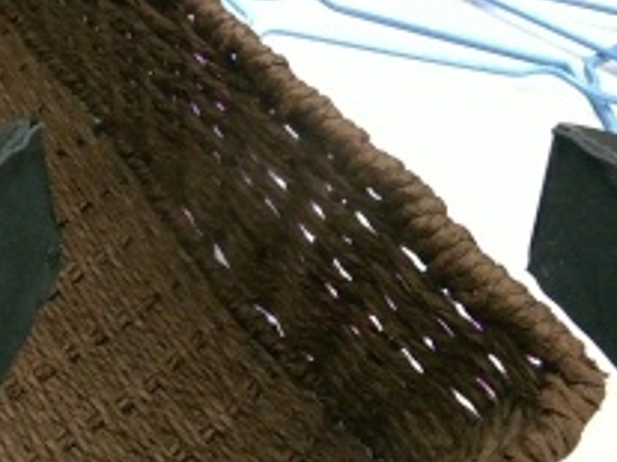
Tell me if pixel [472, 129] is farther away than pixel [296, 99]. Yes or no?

Yes

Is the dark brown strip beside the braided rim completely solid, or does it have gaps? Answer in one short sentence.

It has small gaps that light shows through.

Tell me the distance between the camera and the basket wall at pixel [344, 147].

0.144 m

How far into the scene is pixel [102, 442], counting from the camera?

0.209 m

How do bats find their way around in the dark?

Most use echolocation

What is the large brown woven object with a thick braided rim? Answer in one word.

Basket

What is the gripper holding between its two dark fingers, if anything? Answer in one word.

Nothing

